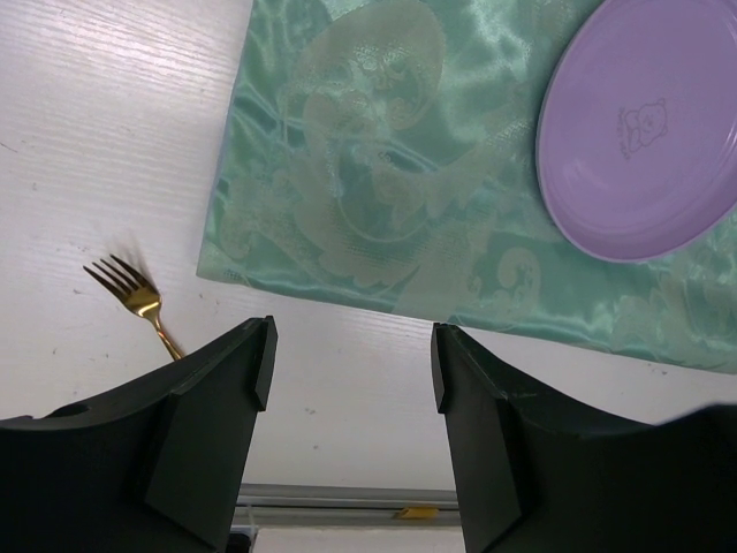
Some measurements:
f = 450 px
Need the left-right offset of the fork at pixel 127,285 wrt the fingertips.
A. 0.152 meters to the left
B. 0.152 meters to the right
A

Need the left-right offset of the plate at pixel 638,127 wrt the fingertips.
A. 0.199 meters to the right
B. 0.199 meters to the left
A

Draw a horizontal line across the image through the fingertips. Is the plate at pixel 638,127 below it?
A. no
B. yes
A

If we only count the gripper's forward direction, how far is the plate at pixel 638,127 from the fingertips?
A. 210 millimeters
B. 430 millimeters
A

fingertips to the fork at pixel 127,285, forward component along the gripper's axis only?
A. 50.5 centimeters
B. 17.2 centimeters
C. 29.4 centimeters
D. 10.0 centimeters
D

